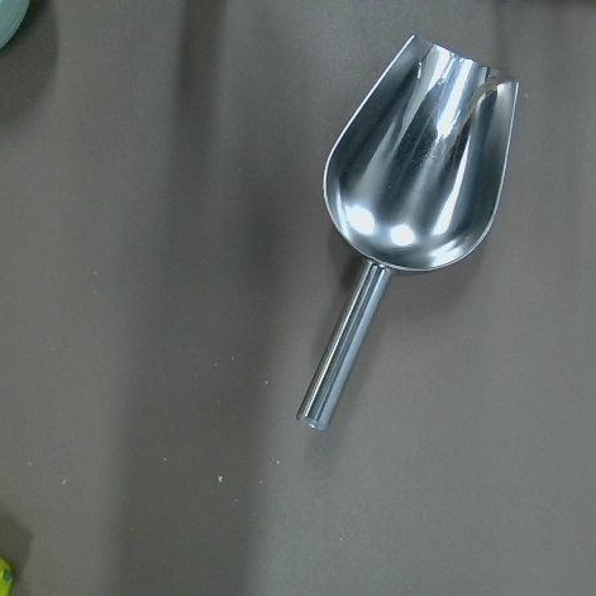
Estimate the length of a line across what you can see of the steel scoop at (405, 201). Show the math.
True span ~ 23.1 cm
Endpoints: (309, 425), (466, 59)
Apparent span = sqrt((466 - 309)**2 + (425 - 59)**2) = 398 px
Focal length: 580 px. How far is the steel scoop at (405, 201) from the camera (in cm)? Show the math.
Distance = focal length * true span / apparent span = 580 * 23.1 / 398 = 33.7 cm
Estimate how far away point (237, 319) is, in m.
0.36
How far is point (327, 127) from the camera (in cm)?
36.5
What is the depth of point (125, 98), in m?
0.37
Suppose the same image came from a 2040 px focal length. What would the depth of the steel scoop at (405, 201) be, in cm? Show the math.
Distance = focal length * true span / apparent span = 2040 * 23.1 / 398 = 118.4 cm
